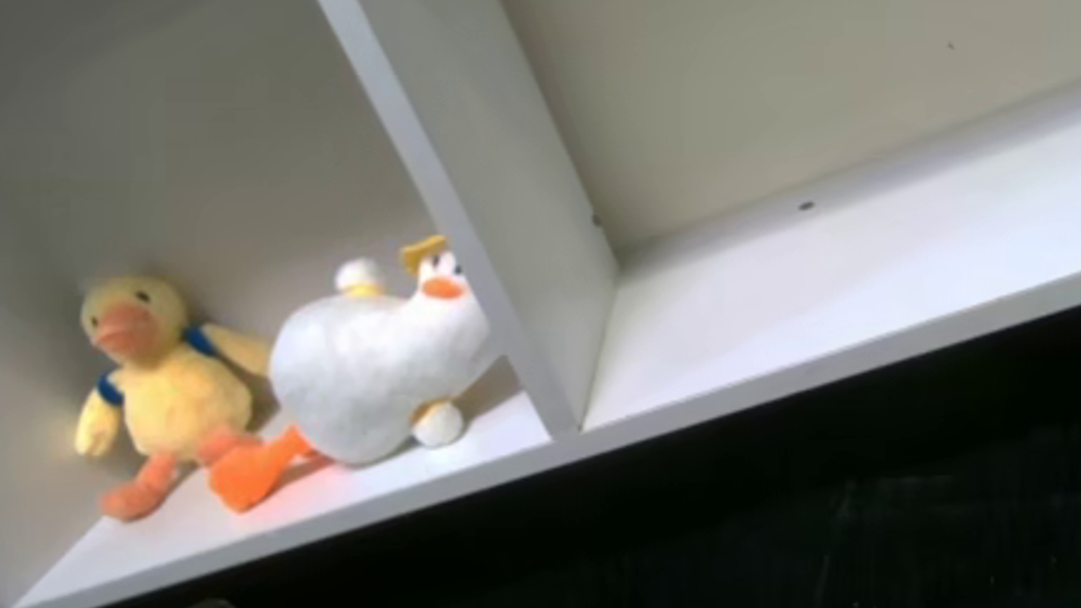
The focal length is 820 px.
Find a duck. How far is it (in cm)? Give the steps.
Pixel: (171, 389)
Edges: (167, 496), (175, 291)
Apparent span = √((175 - 167)² + (496 - 291)²) = 205 px
True span ≈ 11.5 cm
Depth = focal length · true span / apparent span = 820 · 11.5 / 205 = 46.0 cm
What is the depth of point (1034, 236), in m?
0.31
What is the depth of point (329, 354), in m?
0.35
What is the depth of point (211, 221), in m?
0.46
